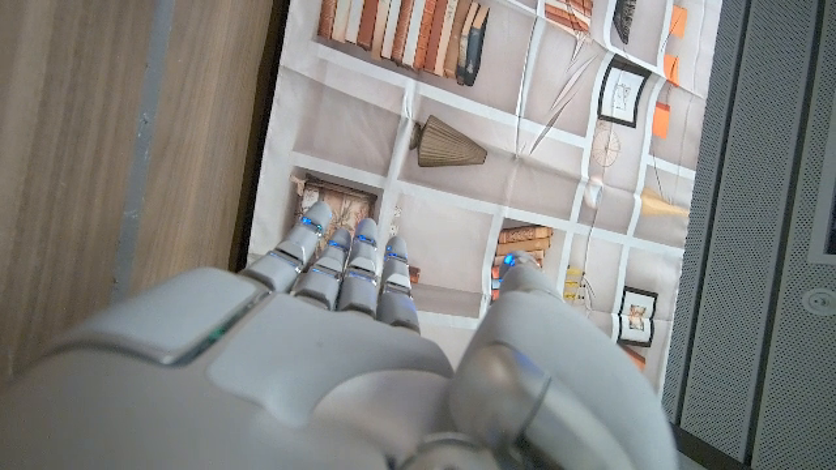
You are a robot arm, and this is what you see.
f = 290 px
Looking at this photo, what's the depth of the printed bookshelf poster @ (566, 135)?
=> about 20.9 inches
